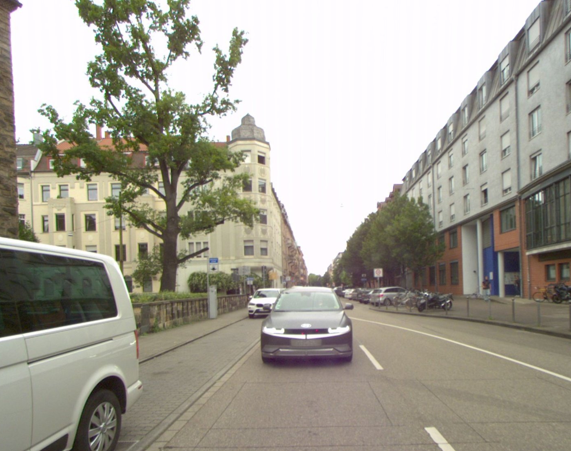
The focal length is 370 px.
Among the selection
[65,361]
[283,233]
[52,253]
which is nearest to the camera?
[65,361]

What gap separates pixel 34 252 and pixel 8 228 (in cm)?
553

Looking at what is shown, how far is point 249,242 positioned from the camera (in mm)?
43362

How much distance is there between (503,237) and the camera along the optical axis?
26940 millimetres

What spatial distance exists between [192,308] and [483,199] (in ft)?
84.6

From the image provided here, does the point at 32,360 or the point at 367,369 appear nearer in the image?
the point at 32,360

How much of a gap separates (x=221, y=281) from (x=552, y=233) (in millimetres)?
31897

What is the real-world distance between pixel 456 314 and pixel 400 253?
719 inches

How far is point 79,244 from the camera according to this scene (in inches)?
1792

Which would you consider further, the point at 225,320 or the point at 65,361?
the point at 225,320

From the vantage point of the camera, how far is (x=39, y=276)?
3006 mm

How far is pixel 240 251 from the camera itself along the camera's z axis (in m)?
43.2

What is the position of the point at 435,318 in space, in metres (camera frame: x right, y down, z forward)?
(7.70, 4.69, 17.84)

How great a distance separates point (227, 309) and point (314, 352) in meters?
17.9

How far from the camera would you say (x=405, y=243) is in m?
42.5

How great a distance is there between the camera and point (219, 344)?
10910 mm

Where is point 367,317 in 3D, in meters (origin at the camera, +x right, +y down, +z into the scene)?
(4.56, 5.02, 19.58)

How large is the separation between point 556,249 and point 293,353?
1950cm

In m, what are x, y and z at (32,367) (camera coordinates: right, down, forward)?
(-1.72, 0.98, 2.57)

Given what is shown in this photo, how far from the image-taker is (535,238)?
2184cm

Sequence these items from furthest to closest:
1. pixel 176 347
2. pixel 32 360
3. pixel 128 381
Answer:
pixel 176 347
pixel 128 381
pixel 32 360

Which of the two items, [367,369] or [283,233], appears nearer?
[367,369]

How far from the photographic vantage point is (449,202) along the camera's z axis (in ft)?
126
